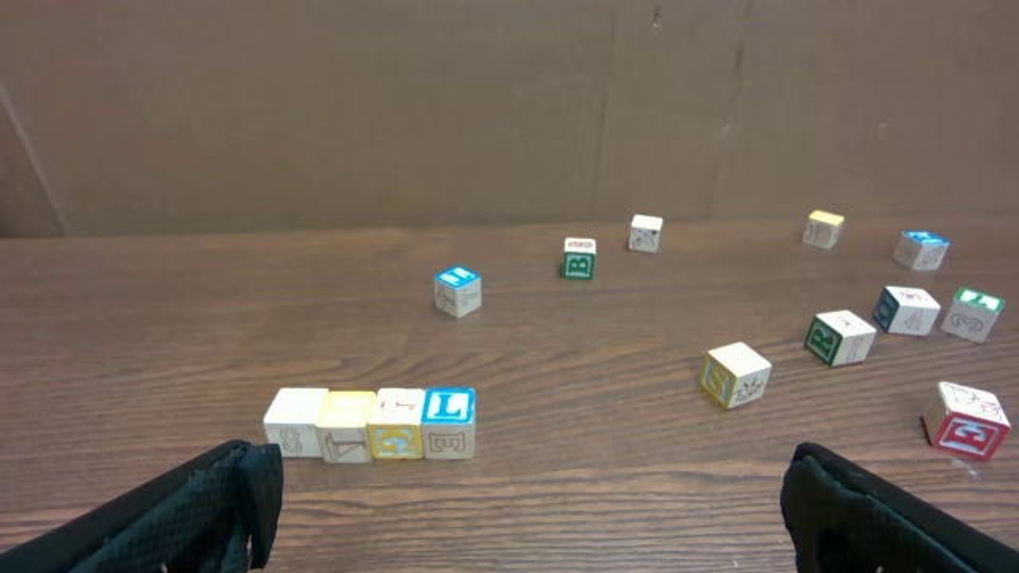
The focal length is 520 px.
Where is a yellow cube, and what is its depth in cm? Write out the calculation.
Position in the image: (394, 422)
Edges: (396, 389), (396, 459)
Size in the image = 459 - 389 = 70 px
Actual size ≈ 4.1 cm
Distance = focal length * actual size / size in the image = 520 * 4.1 / 70 = 30.5 cm
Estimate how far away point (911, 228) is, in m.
0.609
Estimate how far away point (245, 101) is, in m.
0.531
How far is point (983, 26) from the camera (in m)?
0.537
